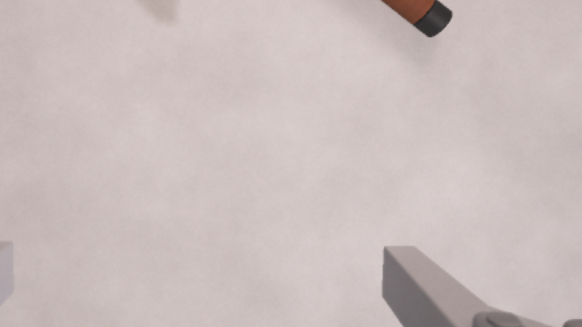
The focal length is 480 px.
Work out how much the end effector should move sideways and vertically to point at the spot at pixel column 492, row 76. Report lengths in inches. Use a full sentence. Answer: Getting the TCP in line with the spot at pixel column 492, row 76 takes 5.5 inches right and 1.6 inches up.
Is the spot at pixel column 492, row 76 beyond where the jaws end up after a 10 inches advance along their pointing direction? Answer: No
